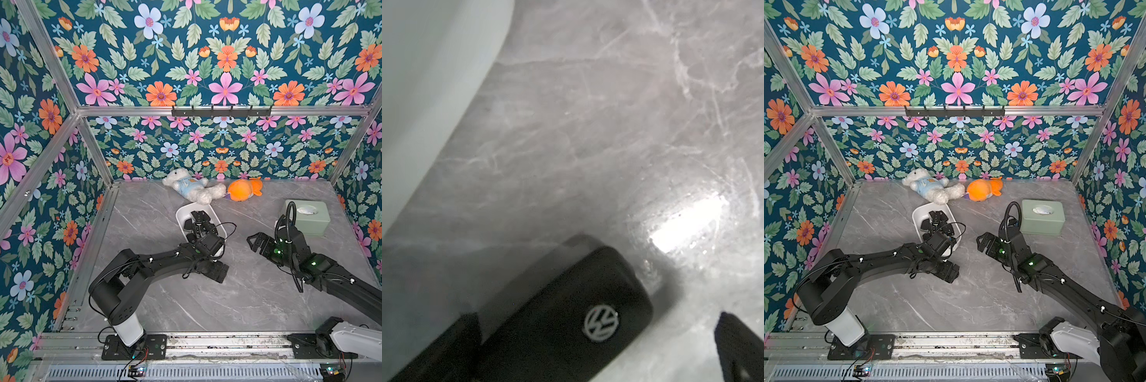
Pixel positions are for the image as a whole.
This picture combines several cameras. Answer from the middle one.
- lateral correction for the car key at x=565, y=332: Left.
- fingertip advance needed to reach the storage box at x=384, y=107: 2.4 centimeters.
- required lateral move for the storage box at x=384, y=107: Left.
